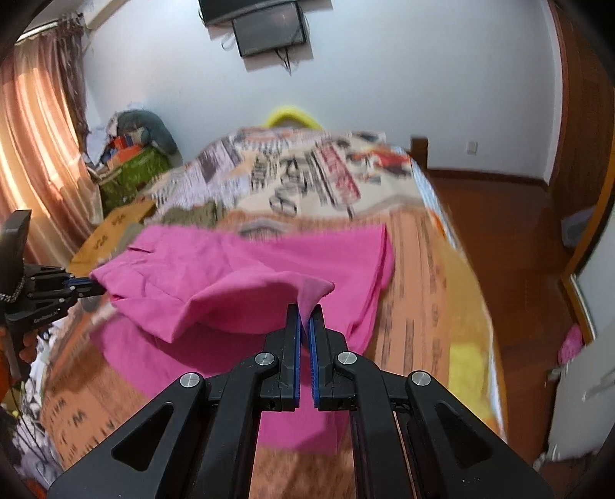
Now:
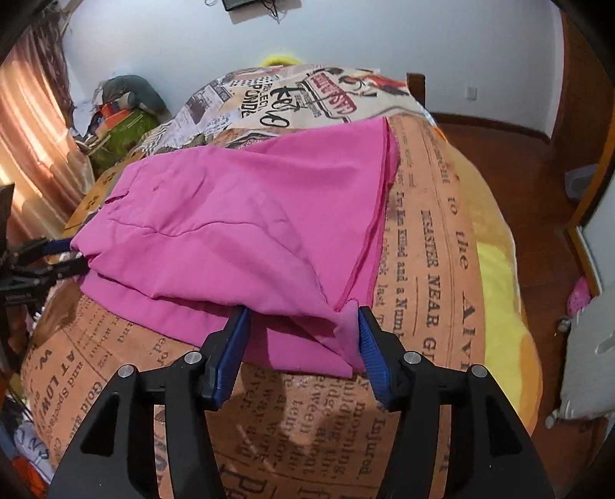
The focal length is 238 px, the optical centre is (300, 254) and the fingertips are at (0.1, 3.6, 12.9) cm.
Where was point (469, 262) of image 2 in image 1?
[440, 367]
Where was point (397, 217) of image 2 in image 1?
[384, 330]
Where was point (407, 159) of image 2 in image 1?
[400, 268]
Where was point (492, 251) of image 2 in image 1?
[466, 351]
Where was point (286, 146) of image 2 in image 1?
[294, 248]
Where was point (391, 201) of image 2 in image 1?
[381, 315]
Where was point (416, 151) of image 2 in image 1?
[410, 259]
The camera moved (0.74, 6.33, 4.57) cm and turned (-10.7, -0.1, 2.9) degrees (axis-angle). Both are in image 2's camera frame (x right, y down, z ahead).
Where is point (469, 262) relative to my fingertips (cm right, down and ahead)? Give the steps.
Match in image 1: (440, 367)
Lens distortion: too large to triangulate
Estimated depth ≈ 15.3 cm
Right of the camera ≈ 13.4 cm
Down from the camera ≈ 0.7 cm
From the fingertips = (right, down, depth) - fingertips = (13.4, 0.7, 15.3) - (0.1, 3.6, 12.9) = (13.3, -2.9, 2.4) cm
Between the fingers? no
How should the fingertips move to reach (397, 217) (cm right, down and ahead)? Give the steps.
Match in image 1: (384, 330)
Lens distortion: too large to triangulate
Estimated depth ≈ 19.5 cm
Right of the camera ≈ 8.6 cm
Down from the camera ≈ -3.2 cm
From the fingertips = (right, down, depth) - fingertips = (8.6, -3.2, 19.5) - (0.1, 3.6, 12.9) = (8.5, -6.8, 6.6) cm
Between the fingers? no
